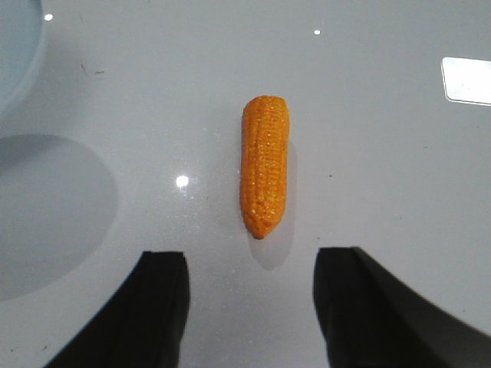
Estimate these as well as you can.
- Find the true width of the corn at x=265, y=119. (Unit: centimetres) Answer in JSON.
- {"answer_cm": 3.8}
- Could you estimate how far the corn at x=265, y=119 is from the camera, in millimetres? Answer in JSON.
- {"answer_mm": 328}
